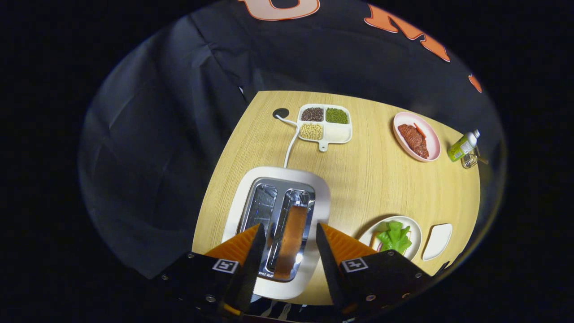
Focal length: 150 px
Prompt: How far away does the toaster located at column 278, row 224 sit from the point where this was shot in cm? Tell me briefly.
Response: 17.2 centimeters, roughly.

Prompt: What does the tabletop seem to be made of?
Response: The tabletop seems to be made of light-coloured wood.

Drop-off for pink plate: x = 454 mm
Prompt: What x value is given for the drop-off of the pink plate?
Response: The x value given for the pink plate's drop-off is 454 mm.

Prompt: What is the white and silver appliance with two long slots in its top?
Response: It is a toaster.

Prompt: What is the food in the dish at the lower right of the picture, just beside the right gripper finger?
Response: It looks like green leafy lettuce.

